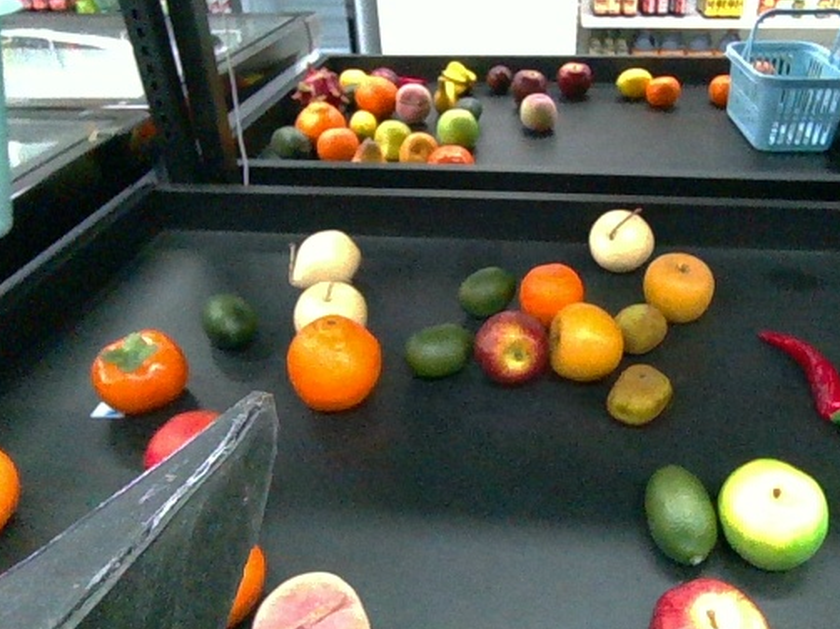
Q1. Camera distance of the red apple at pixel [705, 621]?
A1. 17.3 inches

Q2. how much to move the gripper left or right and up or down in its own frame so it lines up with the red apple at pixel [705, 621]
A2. 5.0 inches right / 13.9 inches down

